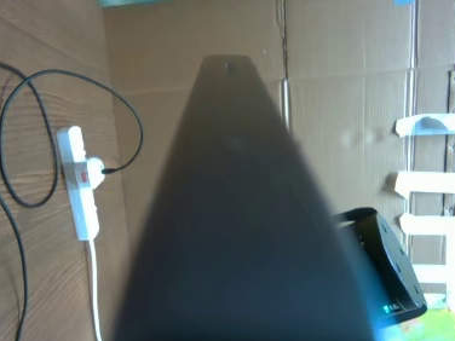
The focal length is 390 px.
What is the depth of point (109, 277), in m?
0.89
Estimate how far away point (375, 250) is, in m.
0.21
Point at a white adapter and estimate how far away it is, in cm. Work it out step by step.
Location: (84, 169)
Opposite edges: (74, 126), (96, 235)
Span in pixels = sqrt((96 - 74)^2 + (235 - 126)^2) = 111 px
True span ≈ 20.7 cm
Distance from the camera = focal length * true span / span in pixels = 390 * 20.7 / 111 = 72.7 cm
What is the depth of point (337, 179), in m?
1.01
